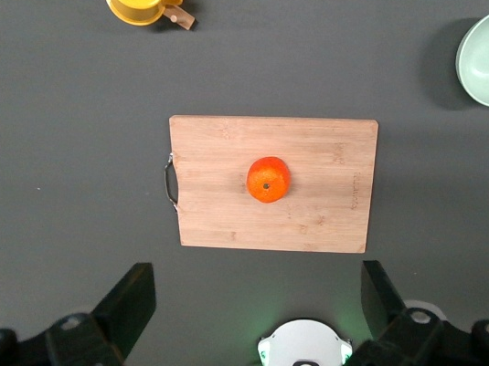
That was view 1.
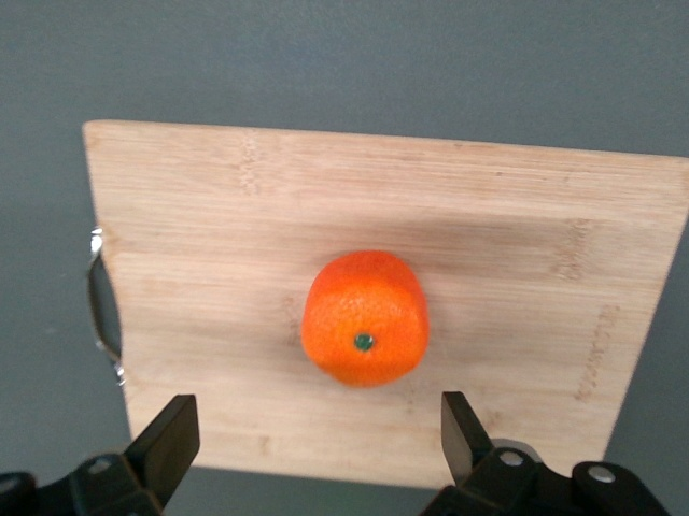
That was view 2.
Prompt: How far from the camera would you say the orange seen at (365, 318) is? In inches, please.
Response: 7.8 in.

